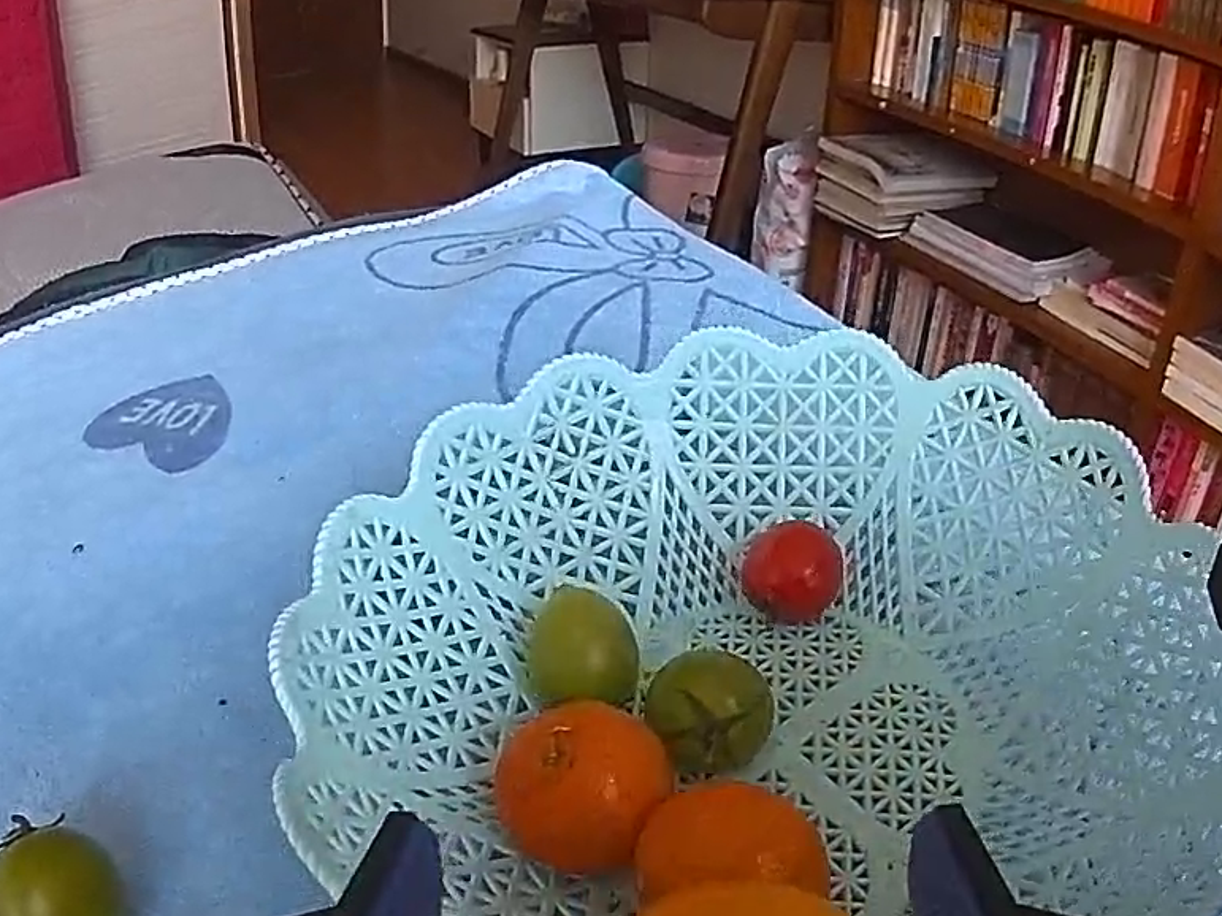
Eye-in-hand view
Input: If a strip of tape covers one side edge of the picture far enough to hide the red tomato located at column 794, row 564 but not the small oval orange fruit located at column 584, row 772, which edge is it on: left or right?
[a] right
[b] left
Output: a
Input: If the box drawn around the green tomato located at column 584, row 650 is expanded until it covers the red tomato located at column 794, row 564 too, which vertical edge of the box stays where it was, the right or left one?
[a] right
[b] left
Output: b
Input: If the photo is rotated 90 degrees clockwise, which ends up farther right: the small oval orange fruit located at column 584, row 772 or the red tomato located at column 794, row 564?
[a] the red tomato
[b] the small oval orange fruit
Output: a
